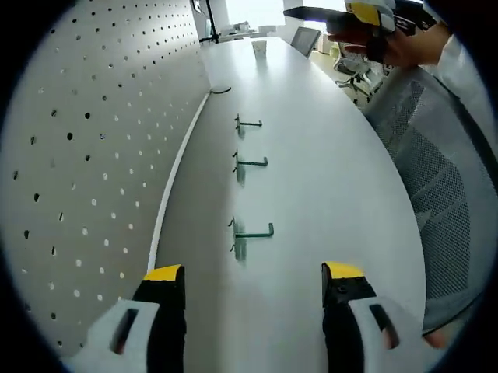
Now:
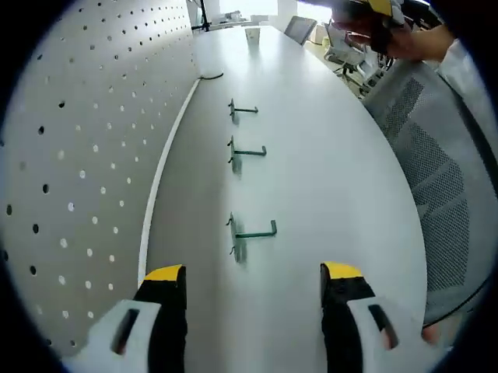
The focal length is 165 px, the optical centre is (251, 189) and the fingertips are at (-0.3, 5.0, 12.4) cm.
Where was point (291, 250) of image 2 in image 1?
[287, 250]
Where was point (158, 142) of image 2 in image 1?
[170, 153]
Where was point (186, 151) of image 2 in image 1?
[196, 161]
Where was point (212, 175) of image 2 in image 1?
[218, 182]
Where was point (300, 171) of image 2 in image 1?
[298, 179]
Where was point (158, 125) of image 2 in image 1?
[170, 137]
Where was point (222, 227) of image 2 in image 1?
[225, 228]
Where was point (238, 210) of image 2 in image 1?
[240, 214]
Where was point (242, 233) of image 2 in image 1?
[242, 233]
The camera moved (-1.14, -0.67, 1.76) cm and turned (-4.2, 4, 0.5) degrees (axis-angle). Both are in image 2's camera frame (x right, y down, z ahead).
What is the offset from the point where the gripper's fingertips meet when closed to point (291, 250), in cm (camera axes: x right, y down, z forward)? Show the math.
Match in image 1: (287, 250)
Lens distortion: small
Without the rotation = (287, 250) rotated by (4.2, -4, -0.5) degrees = (275, 236)
Shift in x = 275 - 291 = -16 px
Pixels from centre = 275 - 251 = 24 px
Depth = (focal length * move right - pixels from centre * move ahead) / shift = (165 * (-1.14) - 24 * 1.76) / (-16) = (-188.1 - 42.24) / (-16) = -230.34 / (-16) = 14.4 cm
Right of the camera ~ 3.7 cm
Down from the camera ~ 5.7 cm
Offset = (right, down, depth) - fingertips = (3.7, 5.7, 14.4) - (-0.3, 5.0, 12.4) = (4.0, 0.7, 2.0) cm
Between the fingers? no
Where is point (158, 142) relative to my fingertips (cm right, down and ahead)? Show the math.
Match in image 1: (170, 153)
Lens distortion: too large to triangulate
Estimated depth ~ 18.4 cm
Right of the camera ~ -12.2 cm
Down from the camera ~ -6.2 cm
Offset = (right, down, depth) - fingertips = (-12.2, -6.2, 18.4) - (-0.3, 5.0, 12.4) = (-11.9, -11.2, 6.0) cm
Between the fingers? no
